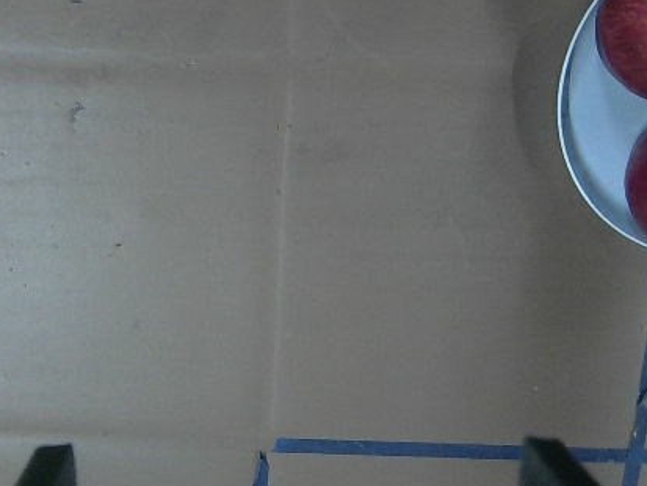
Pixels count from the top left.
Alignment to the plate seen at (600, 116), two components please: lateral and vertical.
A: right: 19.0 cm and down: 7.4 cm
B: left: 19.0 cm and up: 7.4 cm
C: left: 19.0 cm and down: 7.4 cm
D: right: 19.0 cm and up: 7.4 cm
D
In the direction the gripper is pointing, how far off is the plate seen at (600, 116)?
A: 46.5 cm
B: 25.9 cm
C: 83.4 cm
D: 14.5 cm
B
